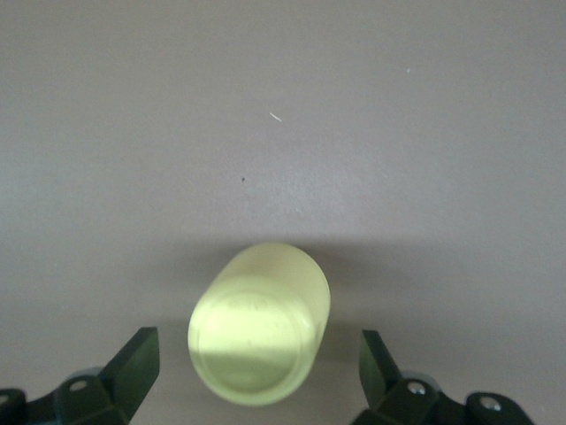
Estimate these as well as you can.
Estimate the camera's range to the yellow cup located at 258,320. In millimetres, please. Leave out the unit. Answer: 142
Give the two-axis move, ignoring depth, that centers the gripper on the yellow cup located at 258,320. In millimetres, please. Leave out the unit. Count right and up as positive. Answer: [0, 18]
